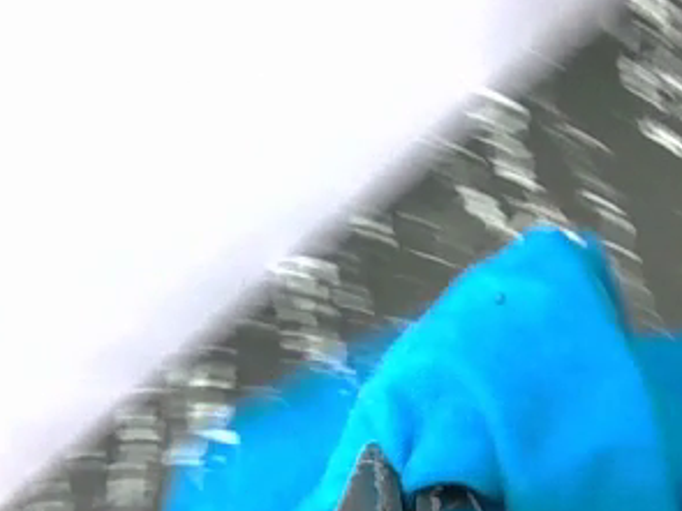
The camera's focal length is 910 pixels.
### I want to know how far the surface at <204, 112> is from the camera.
approx. 65.7 centimetres

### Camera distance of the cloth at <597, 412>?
approx. 12.9 centimetres

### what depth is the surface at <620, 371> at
approx. 13.3 centimetres

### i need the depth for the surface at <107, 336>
approx. 81.8 centimetres

